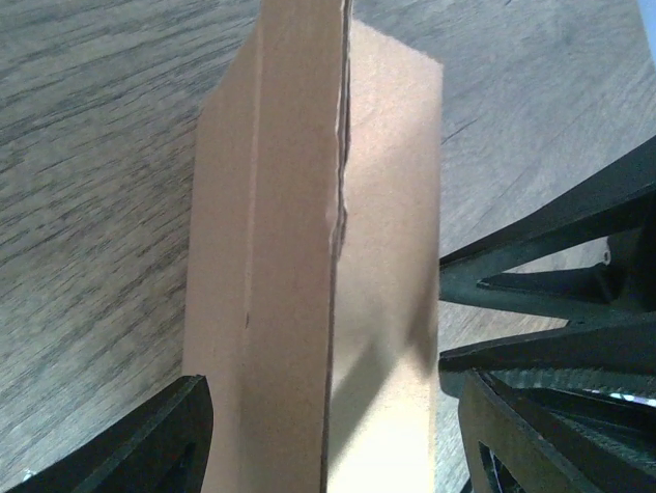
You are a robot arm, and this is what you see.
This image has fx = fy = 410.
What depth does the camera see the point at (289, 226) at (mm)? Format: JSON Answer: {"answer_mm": 101}
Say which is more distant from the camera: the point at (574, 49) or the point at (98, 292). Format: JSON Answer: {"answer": "point at (574, 49)"}
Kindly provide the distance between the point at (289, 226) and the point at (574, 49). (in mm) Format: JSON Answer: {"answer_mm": 388}
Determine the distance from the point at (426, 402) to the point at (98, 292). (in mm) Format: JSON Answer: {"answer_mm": 130}
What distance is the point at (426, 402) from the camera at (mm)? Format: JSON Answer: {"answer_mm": 110}
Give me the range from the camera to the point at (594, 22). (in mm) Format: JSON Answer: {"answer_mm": 380}
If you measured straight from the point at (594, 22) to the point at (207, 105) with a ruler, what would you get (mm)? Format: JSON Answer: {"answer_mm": 400}
